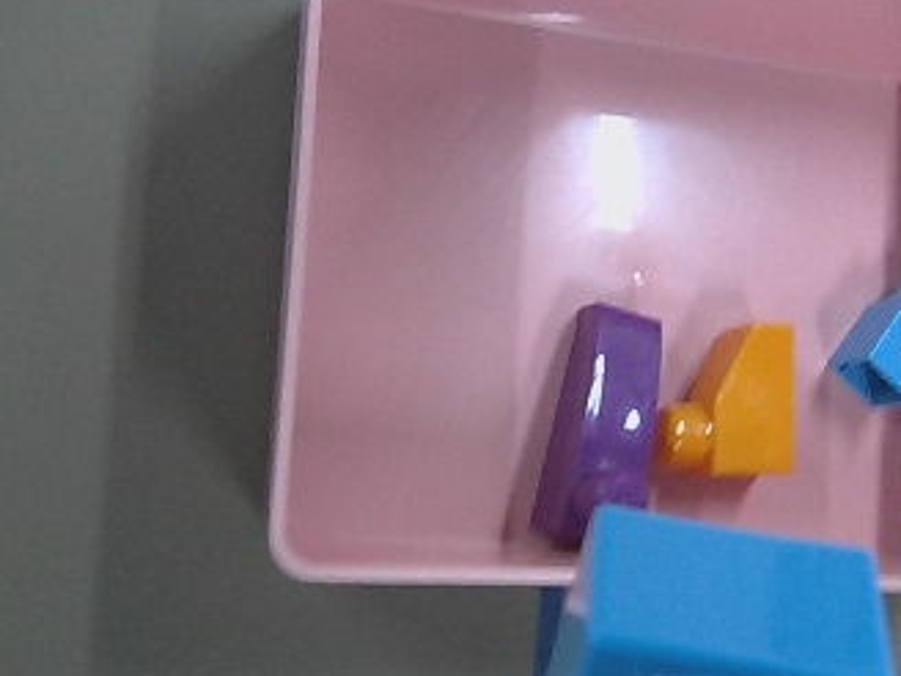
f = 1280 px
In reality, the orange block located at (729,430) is 0.05 metres wide.
